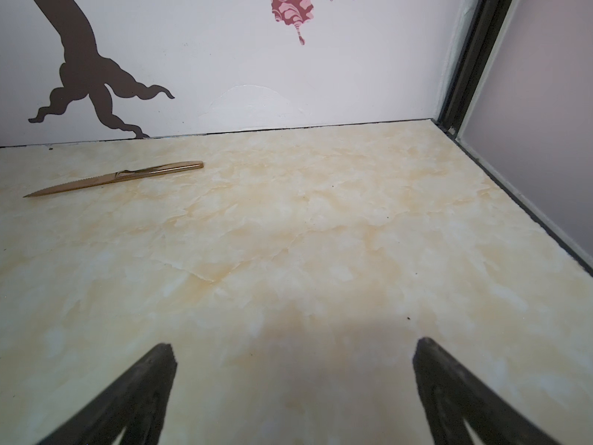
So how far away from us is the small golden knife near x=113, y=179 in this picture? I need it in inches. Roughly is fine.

Depth: 13 in.

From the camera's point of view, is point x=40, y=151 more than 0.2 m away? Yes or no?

yes

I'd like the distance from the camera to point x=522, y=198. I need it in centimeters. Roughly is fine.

The camera is 34 cm from point x=522, y=198.

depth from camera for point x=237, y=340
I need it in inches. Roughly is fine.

Approximately 7 in.

